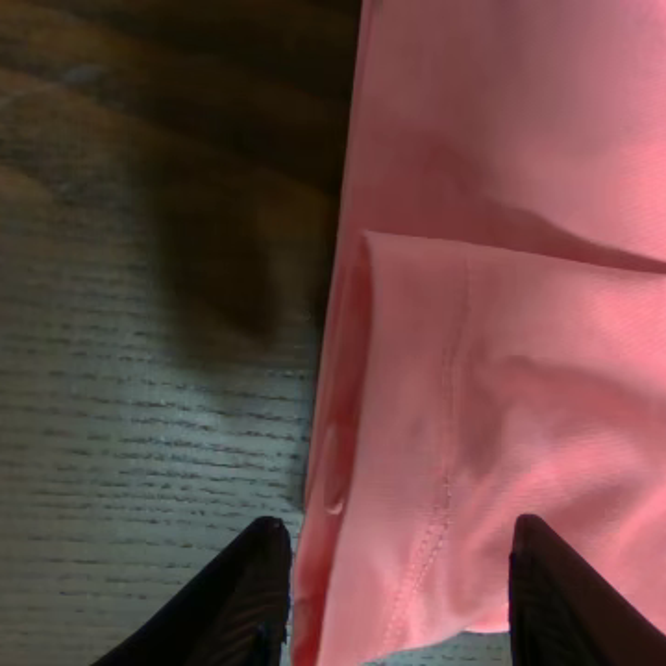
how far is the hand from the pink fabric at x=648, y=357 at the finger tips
3.0in
